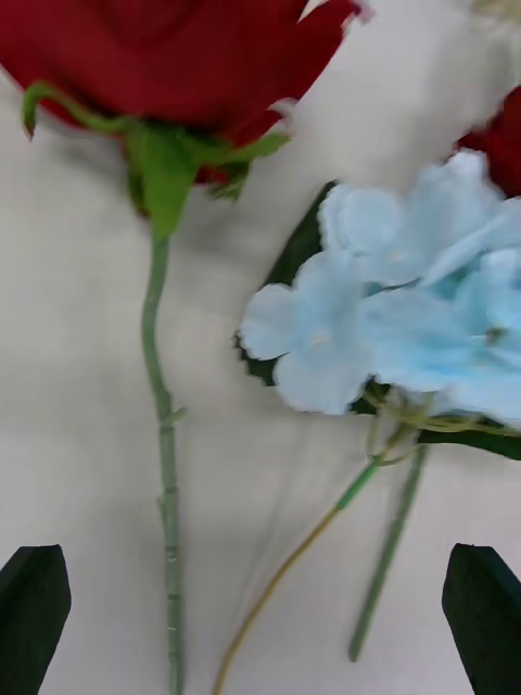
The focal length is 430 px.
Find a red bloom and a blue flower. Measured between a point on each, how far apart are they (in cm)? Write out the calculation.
Red bloom: pixel (223, 68), depth ≈ 9.9 cm
Blue flower: pixel (315, 329), depth ≈ 12.9 cm
Offset across the image ≈ 6.5 cm
Depth offset = 12.9 − 9.9 = 3.0 cm
Distance = √(offset across the image² + depth offset²) = √(6.5² + 3.0²) = 7.2 cm
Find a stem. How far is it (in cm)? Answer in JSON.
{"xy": [160, 252], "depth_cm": 12.7}
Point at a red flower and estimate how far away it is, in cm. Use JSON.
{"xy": [502, 141], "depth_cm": 16.7}
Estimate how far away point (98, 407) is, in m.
0.163
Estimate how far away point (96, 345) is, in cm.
15.7
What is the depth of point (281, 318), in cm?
13.4
